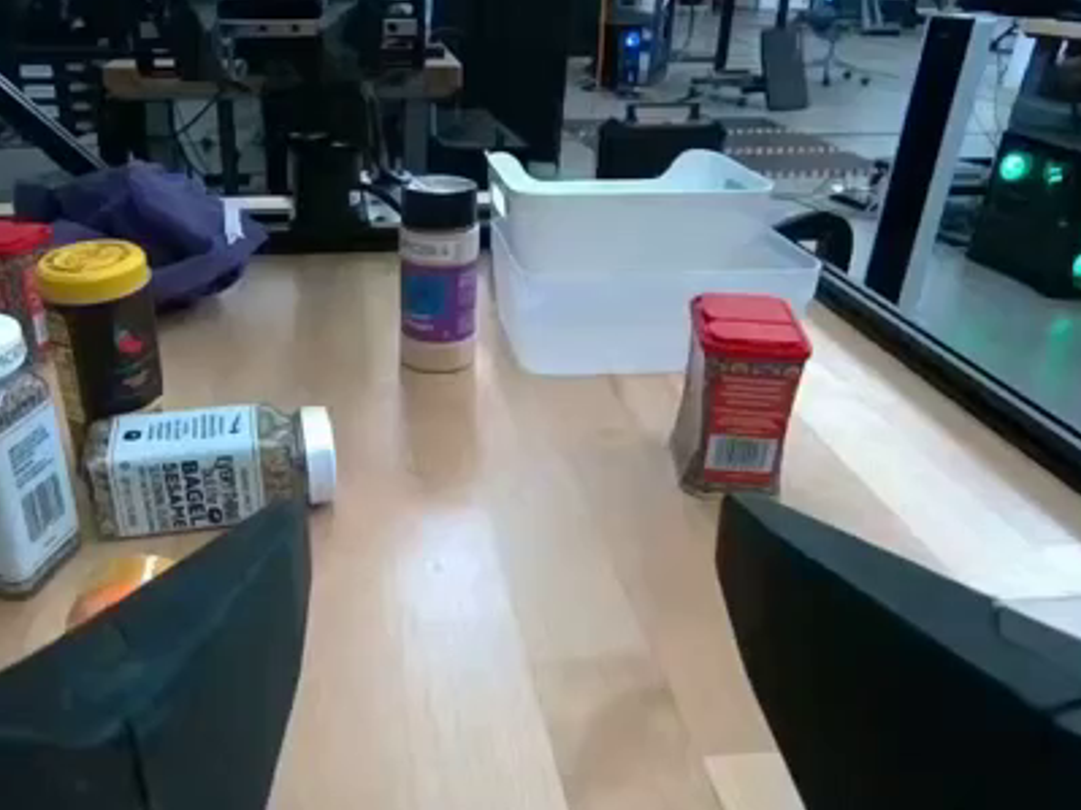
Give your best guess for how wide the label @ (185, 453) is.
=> Around 63 mm across.
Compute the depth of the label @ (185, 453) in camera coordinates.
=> Close to 380 mm.
